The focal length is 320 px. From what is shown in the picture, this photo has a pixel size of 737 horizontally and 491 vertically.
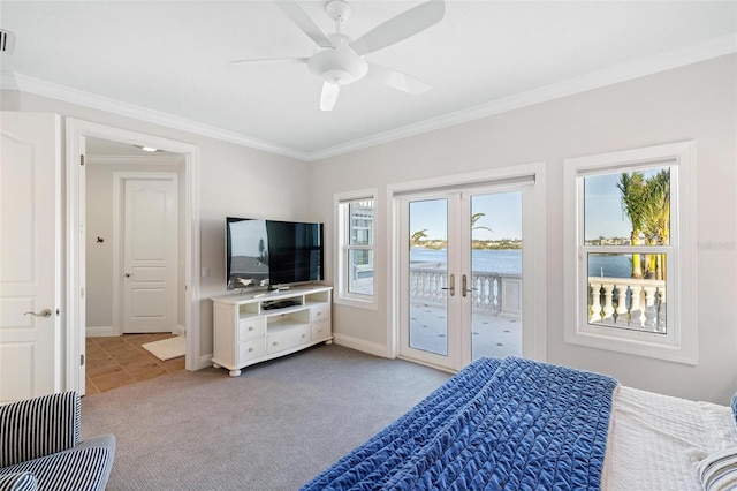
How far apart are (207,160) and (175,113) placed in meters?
0.57

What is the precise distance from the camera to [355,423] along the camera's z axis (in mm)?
2508

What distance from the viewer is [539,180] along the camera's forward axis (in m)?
2.84

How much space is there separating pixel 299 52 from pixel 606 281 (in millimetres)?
2944

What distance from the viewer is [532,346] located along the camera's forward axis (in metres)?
2.92

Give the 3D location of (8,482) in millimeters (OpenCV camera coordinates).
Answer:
(-1086, 714, 978)

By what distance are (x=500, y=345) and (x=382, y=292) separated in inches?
56.5

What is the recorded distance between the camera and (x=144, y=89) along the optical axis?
2.78 m

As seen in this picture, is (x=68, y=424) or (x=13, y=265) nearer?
(x=68, y=424)

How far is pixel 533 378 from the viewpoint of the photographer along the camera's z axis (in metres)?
1.80

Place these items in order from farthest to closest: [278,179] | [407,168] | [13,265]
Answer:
[278,179] > [407,168] > [13,265]

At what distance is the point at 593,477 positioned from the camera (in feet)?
3.42

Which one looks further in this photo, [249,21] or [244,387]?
[244,387]

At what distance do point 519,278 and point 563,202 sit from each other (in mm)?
790

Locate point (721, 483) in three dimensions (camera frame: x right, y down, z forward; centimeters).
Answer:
(102, 69, 94)

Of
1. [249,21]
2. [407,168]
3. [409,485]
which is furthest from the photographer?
[407,168]

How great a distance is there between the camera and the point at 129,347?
4.34 meters

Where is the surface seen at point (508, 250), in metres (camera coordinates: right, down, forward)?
(1.36, 0.05, 3.15)

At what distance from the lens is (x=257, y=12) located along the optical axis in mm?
1857

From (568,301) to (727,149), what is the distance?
4.63 ft

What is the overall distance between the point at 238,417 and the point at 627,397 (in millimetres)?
2602

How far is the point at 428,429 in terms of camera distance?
1303 mm

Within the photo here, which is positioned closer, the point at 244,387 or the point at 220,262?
the point at 244,387
